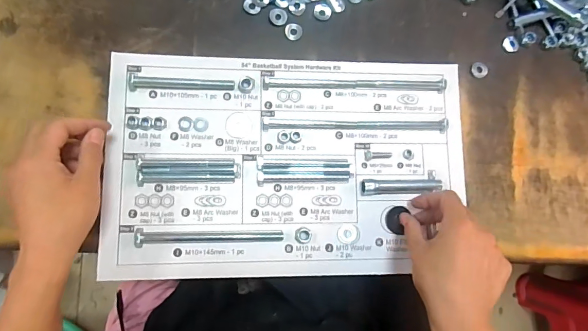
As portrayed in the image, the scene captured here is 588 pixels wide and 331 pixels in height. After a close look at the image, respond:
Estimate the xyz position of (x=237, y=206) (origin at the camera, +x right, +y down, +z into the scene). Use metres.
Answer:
(-0.061, 0.044, 0.412)

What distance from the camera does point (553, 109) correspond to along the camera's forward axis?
1.558 feet

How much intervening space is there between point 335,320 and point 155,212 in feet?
0.73

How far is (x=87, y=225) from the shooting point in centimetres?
33.1

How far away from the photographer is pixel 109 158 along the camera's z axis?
1.311 feet

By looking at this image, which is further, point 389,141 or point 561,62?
point 561,62

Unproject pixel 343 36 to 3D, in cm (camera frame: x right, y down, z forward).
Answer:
(5.9, -15.3, 45.6)

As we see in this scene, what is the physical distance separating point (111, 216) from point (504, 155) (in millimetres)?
448

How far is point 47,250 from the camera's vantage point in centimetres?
30.9

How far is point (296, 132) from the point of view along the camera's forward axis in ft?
1.40

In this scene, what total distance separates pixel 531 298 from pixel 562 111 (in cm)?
89.2

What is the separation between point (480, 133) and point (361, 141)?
14.8cm

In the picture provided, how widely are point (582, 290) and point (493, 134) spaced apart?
0.95 meters

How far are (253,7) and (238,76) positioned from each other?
86 millimetres

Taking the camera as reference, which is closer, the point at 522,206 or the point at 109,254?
the point at 109,254

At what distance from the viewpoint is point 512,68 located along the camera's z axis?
475 millimetres

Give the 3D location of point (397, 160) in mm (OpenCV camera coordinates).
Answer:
(118, -6, 436)

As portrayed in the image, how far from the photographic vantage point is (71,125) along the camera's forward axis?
0.34m

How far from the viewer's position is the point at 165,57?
0.43 metres

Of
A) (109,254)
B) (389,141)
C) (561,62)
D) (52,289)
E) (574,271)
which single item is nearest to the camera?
(52,289)

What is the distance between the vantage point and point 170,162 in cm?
40.7

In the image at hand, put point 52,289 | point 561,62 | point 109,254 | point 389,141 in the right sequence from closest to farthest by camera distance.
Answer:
point 52,289 < point 109,254 < point 389,141 < point 561,62

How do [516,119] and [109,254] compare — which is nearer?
[109,254]
